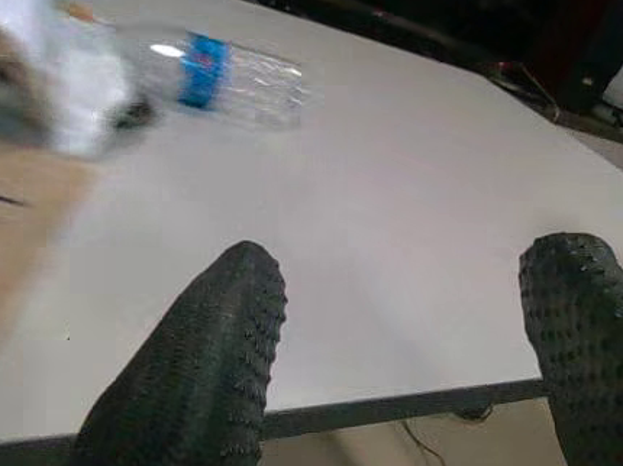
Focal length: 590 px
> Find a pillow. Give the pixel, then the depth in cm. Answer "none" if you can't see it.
none
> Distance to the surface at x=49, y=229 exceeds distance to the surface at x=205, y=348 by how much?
18.5 cm
